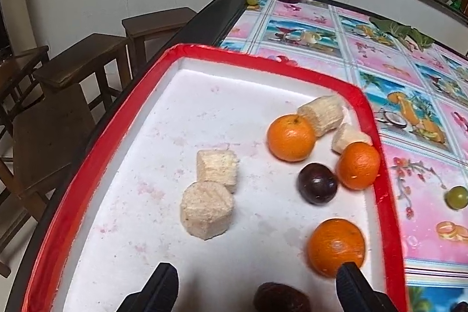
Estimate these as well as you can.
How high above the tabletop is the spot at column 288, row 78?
It's 2.1 cm up.
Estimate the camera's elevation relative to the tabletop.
The camera is at 16.6 cm.
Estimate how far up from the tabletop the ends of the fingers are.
The drop is 3.9 cm.
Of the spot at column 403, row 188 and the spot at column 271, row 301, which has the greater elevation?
It's the spot at column 271, row 301.
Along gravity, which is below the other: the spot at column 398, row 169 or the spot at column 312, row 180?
The spot at column 398, row 169 is lower.
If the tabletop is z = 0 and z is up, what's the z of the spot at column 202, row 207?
Its height is 3.4 cm.
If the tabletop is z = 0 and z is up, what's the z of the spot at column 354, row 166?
It's 3.1 cm up.
